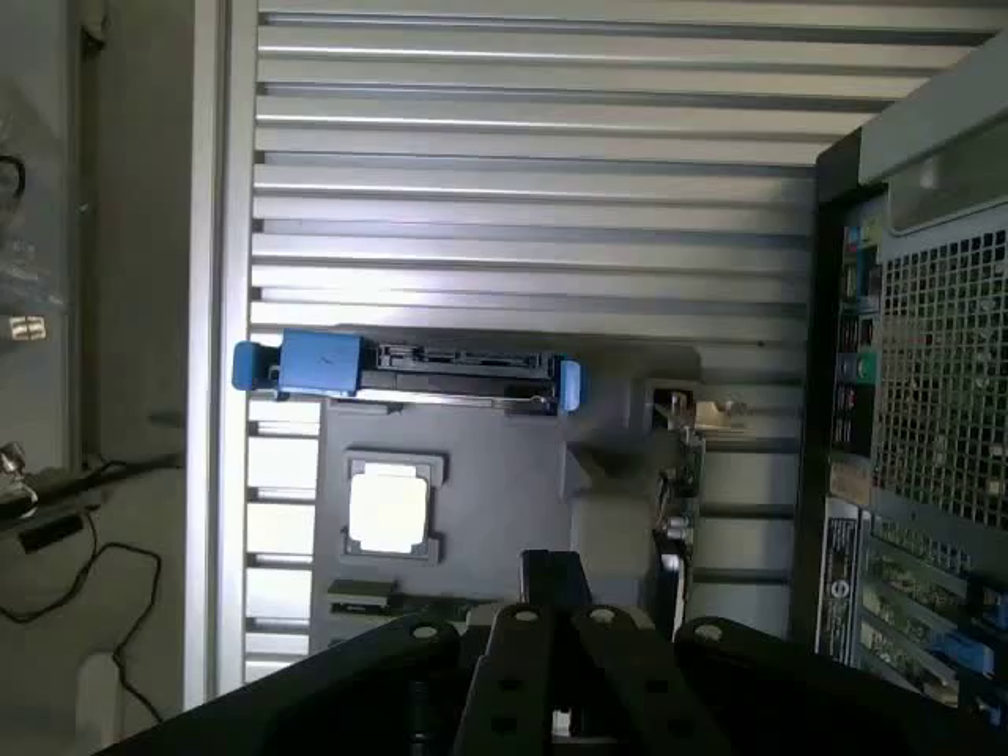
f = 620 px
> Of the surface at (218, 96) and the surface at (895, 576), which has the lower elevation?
surface at (218, 96)
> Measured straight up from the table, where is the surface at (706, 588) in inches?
0.0
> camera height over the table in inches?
14.2
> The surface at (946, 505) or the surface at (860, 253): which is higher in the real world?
surface at (946, 505)
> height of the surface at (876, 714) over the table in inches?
11.0
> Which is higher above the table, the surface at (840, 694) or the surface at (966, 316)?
surface at (840, 694)
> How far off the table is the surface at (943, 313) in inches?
3.8
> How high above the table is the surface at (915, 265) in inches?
3.1
